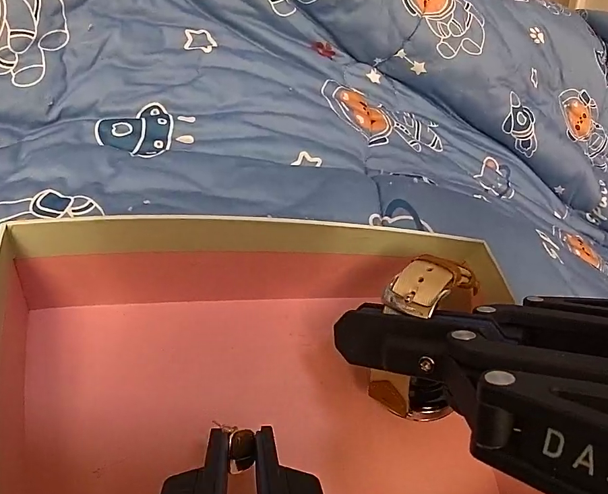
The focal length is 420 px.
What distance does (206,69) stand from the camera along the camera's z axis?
10.31 inches

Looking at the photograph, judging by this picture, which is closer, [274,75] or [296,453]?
[296,453]

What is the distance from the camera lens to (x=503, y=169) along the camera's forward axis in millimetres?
381

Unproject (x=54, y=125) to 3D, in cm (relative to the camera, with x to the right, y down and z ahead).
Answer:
(-14.1, -8.0, 20.5)

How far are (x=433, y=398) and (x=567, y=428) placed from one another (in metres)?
0.085

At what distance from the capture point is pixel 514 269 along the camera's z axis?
0.240 m

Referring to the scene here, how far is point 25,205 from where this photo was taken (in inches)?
6.39

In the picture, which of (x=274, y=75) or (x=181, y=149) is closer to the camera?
(x=181, y=149)

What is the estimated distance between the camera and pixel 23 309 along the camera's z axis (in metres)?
0.119

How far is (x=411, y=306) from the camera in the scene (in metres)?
0.136

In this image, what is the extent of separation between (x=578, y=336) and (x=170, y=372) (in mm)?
139

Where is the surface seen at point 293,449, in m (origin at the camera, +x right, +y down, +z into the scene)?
(-0.002, 0.072, 0.136)

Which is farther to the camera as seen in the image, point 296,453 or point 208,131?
point 208,131

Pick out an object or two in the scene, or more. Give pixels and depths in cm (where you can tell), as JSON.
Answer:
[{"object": "watch", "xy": [424, 290], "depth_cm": 14.0}, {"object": "quilt", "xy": [178, 81], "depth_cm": 24.9}, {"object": "thin wire", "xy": [243, 443]}]

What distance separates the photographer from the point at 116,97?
0.227 meters

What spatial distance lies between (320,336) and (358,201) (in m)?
0.088

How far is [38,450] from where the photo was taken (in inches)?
3.93

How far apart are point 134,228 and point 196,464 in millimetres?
80
